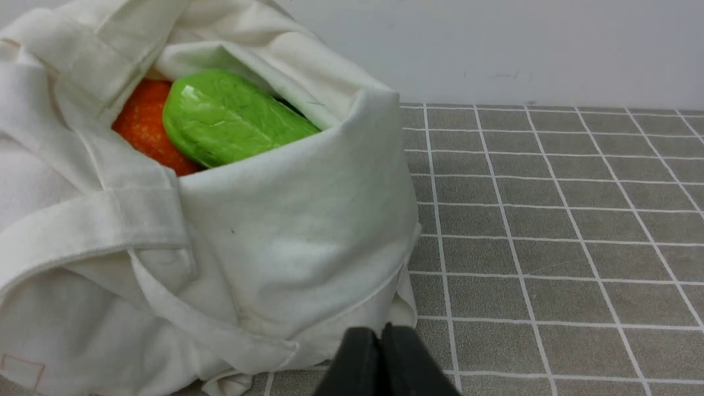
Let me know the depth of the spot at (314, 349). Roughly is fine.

28 cm.

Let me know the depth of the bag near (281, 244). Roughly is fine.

26 cm.

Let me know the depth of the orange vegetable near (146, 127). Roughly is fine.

32 cm.

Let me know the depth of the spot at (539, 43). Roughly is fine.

55 cm.

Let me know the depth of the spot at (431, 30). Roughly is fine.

55 cm.

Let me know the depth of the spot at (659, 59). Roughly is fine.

55 cm.

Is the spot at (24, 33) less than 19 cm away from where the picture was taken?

No.

